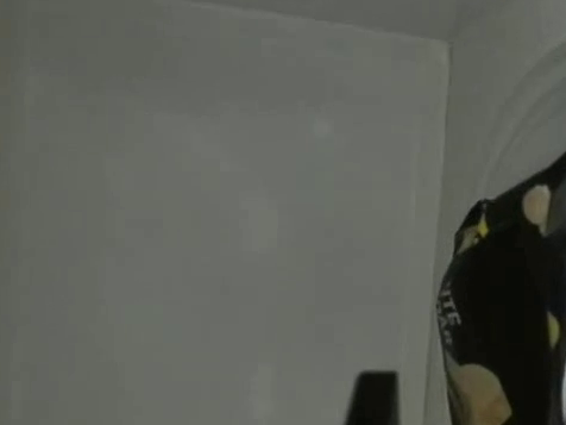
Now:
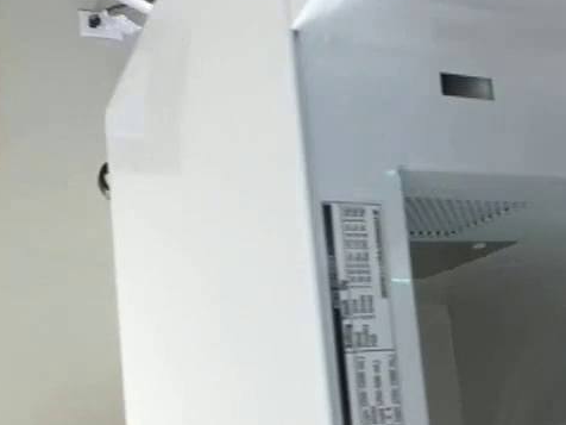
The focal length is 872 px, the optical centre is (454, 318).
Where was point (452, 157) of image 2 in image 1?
out of view
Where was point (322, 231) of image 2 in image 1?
out of view
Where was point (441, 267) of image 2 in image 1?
out of view
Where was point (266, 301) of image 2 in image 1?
out of view
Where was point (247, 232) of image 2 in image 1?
out of view
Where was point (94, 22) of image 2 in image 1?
out of view
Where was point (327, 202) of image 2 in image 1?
out of view
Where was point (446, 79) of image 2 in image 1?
out of view
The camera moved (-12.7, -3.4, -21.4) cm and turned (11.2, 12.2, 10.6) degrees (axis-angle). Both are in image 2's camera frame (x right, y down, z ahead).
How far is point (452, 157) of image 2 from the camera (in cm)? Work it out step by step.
Match in image 1: out of view, so can't triangulate
Estimated depth ≈ 32.8 cm
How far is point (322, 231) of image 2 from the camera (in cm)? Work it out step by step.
Match in image 1: out of view, so can't triangulate
Estimated depth ≈ 29.4 cm
